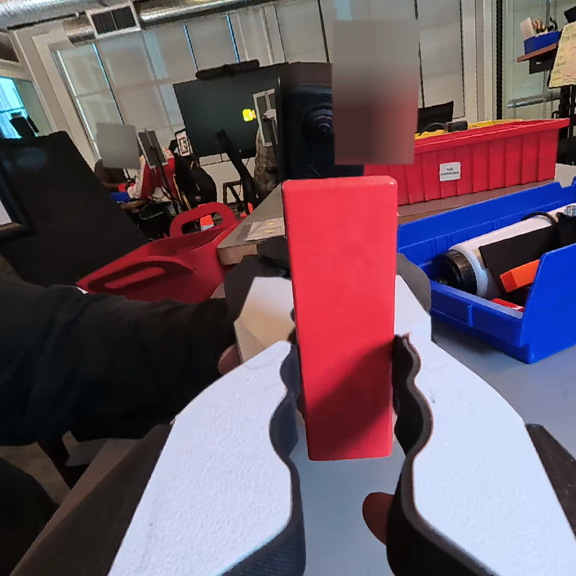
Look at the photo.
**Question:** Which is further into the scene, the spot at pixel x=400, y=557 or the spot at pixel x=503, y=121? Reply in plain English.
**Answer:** The spot at pixel x=503, y=121 is further away.

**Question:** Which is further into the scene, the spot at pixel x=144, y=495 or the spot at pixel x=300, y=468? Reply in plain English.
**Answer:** The spot at pixel x=300, y=468 is further away.

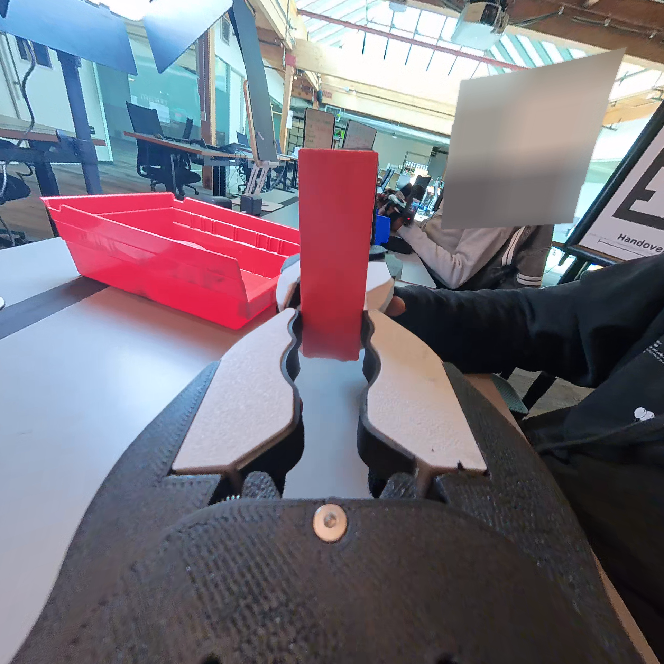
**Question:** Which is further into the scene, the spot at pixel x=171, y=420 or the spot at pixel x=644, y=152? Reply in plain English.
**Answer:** The spot at pixel x=644, y=152 is further away.

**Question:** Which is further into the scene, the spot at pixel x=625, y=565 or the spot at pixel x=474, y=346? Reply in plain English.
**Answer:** The spot at pixel x=474, y=346 is further away.

